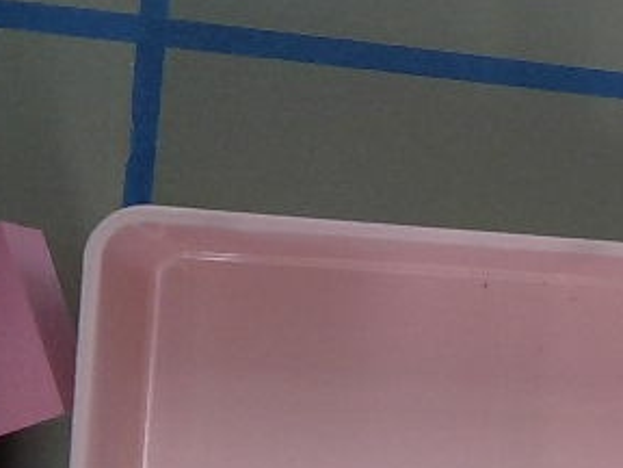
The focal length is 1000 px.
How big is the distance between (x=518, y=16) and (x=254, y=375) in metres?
0.168

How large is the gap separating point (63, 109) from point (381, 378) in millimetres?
150

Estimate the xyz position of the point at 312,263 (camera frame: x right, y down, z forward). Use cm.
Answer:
(0.1, 1.1, 36.6)

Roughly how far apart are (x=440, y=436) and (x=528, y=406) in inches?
1.42

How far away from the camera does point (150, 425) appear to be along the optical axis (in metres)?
0.362

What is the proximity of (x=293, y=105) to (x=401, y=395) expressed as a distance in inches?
4.51

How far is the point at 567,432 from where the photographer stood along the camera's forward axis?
37.3cm

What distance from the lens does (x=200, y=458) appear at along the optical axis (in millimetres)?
363

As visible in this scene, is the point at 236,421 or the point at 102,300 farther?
the point at 236,421

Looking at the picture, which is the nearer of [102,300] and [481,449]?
[102,300]

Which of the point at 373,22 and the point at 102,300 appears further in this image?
the point at 373,22

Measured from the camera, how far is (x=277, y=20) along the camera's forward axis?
1.217ft

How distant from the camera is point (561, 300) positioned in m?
0.374

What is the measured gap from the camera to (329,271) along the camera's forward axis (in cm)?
36.8

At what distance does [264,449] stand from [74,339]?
0.078 metres

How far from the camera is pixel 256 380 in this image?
36.5cm

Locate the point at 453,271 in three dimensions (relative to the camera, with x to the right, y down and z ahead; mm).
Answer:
(53, 14, 370)

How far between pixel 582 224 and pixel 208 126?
14.7 centimetres

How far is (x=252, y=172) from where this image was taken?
369mm

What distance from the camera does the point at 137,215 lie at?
0.263 meters

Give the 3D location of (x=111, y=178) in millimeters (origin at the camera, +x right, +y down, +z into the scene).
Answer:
(-71, -20, 365)
